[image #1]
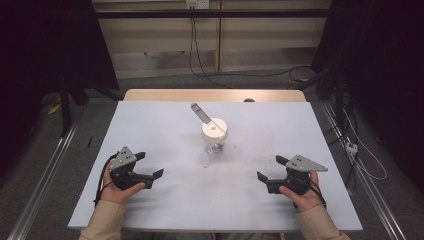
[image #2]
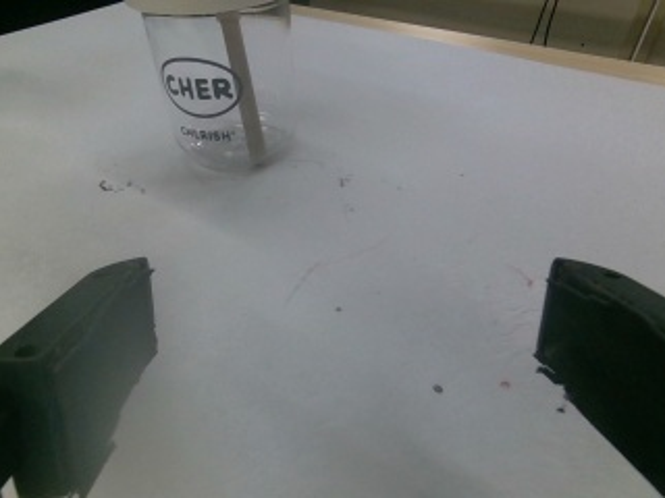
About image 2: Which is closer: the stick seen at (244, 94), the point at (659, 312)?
The point at (659, 312)
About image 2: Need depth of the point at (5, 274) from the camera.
19.2 cm
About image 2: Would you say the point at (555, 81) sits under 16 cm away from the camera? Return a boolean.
False
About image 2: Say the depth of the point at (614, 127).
27.9 cm
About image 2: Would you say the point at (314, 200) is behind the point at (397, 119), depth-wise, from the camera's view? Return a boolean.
False
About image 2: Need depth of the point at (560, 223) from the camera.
21.4 cm
